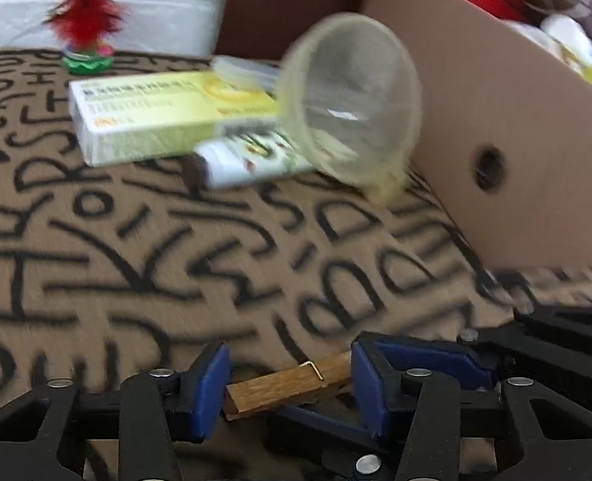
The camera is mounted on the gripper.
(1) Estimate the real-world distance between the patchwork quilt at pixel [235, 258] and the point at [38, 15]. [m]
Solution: I can't tell, because I don't see any patchwork quilt.
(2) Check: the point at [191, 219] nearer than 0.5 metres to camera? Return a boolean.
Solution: True
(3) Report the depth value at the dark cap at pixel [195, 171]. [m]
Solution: 0.228 metres
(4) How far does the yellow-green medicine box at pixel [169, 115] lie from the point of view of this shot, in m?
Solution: 0.239 metres
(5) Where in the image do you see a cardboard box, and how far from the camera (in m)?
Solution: [548, 148], 0.202 metres
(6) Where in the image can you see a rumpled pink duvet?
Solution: The camera can't see the rumpled pink duvet from here.
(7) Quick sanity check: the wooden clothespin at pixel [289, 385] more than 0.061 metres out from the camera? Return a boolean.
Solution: True
